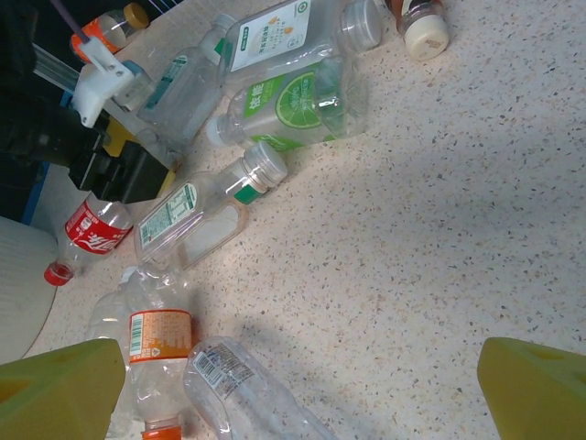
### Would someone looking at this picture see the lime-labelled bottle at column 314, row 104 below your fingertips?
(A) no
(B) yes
A

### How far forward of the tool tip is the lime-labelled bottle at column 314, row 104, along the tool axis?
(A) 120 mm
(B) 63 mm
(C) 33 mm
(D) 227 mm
D

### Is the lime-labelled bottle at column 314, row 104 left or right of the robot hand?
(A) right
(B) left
A

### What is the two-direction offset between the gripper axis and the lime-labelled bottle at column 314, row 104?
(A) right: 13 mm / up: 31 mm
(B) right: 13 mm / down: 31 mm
A

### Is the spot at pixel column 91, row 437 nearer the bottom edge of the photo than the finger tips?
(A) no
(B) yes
B

